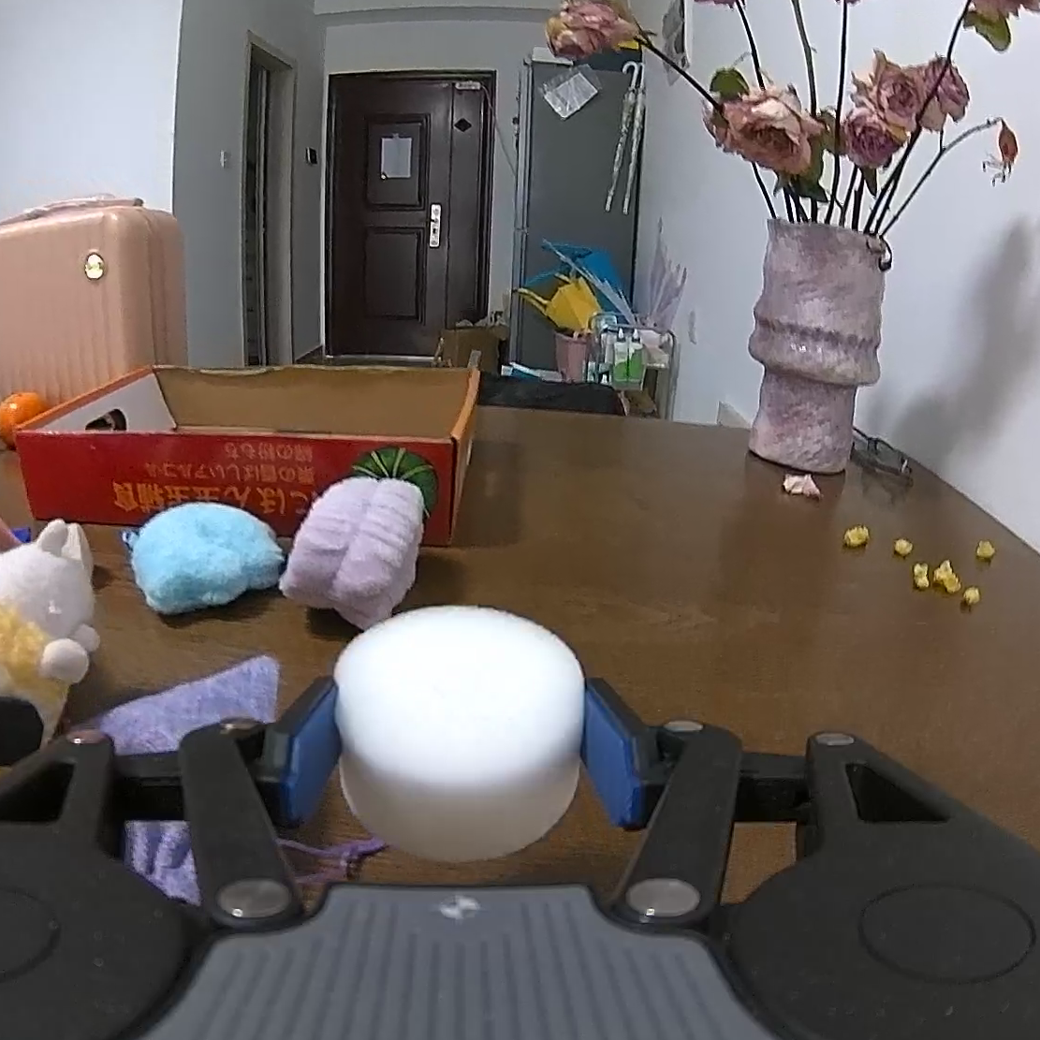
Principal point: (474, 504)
(1) Locate the white round sponge in 3D relative to the camera. Output x, y, z in cm, where the axes are x right, y down, z forward.
Solution: (-0.1, 3.2, 12.6)
